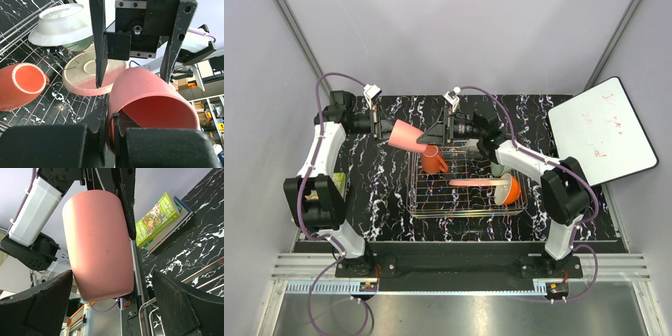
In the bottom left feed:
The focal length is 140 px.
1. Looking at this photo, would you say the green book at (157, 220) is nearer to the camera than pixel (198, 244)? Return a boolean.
False
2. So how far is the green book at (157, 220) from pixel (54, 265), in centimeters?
38.6 cm.
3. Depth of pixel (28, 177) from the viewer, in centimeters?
53.7 cm.
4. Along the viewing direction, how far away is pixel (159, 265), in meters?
0.500 m.
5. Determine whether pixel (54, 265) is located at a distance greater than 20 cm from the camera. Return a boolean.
True
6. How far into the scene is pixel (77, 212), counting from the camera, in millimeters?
134 mm.
